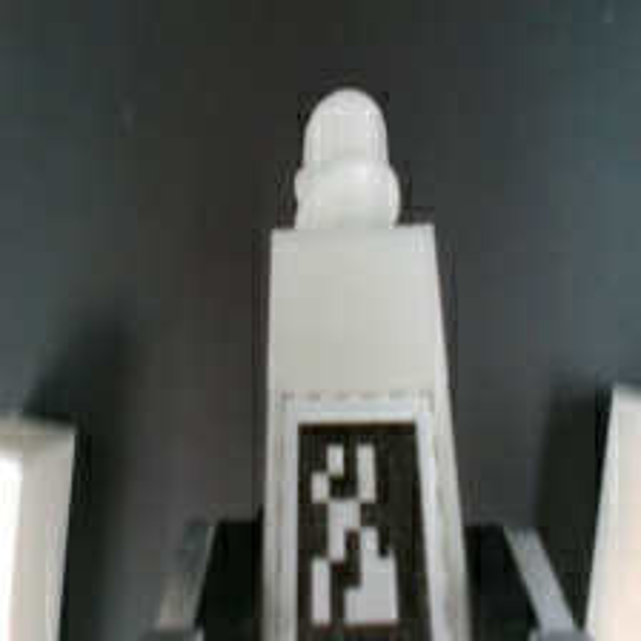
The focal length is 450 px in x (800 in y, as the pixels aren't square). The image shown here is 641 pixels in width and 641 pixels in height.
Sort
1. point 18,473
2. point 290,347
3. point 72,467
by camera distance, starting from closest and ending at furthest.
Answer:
point 290,347, point 18,473, point 72,467

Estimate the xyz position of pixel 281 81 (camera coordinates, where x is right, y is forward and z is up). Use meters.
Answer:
(-0.015, 0.156, 0.046)

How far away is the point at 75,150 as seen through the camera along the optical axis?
0.153 metres

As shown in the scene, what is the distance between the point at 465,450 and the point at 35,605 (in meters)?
0.141

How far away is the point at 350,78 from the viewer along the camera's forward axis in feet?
0.517

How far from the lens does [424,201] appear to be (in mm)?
159

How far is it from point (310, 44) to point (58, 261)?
95 millimetres

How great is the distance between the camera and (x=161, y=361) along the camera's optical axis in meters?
0.154

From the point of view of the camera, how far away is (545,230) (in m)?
0.160

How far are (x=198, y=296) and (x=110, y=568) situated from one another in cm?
6.0

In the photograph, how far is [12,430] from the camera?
0.143 m

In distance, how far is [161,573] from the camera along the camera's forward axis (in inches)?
6.08

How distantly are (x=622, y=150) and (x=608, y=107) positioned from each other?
10 mm

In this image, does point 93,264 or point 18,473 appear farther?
point 93,264

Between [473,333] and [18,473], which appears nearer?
[18,473]

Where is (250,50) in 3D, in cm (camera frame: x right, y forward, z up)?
(-2.6, 15.6, 5.1)

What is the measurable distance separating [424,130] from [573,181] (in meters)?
0.054

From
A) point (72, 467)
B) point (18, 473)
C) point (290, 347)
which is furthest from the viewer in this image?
point (72, 467)

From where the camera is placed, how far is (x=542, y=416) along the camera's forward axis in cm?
16.0

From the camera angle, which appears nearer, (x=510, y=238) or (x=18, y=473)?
(x=18, y=473)

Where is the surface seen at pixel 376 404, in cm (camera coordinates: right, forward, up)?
(0.8, 7.4, -0.8)

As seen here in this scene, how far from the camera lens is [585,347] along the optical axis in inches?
6.33
